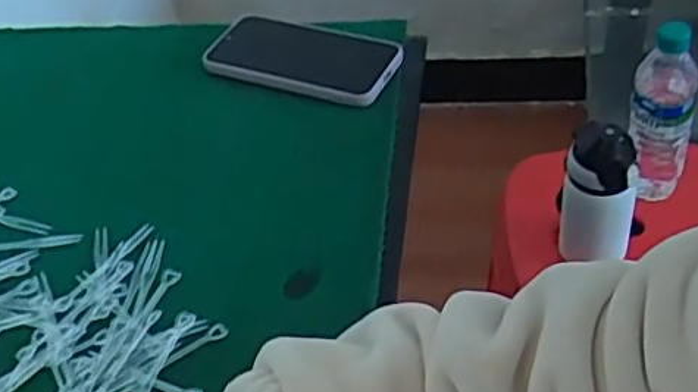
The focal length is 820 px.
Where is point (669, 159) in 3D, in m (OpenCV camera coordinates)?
(0.354, -0.041, 0.886)

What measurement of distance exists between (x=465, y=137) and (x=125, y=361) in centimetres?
124.0

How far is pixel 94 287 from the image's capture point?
1.774 feet

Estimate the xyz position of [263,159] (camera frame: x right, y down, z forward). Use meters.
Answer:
(-0.069, -0.030, 0.683)

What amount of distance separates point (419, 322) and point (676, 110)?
21.16 inches

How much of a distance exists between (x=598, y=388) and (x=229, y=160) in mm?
426

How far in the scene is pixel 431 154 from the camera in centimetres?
161.4

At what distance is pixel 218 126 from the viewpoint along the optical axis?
0.68 meters

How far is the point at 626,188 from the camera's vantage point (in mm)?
788

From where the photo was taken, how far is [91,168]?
0.70 m

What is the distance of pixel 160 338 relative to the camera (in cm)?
50.8

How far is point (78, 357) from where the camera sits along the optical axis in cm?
50.5

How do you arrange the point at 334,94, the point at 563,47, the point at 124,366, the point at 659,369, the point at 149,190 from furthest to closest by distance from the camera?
the point at 563,47, the point at 149,190, the point at 334,94, the point at 124,366, the point at 659,369

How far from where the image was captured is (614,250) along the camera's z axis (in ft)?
2.78

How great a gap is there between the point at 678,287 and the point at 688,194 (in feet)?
2.18

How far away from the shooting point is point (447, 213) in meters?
1.60

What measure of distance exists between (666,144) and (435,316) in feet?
1.82

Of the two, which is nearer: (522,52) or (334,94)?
(334,94)

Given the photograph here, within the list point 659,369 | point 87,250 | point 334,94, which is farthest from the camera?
point 334,94

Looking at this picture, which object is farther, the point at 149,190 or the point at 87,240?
the point at 149,190

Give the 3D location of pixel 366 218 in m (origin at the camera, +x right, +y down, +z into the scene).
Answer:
(0.015, 0.019, 0.701)

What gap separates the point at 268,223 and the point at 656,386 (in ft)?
1.49

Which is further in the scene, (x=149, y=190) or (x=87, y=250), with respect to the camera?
(x=149, y=190)
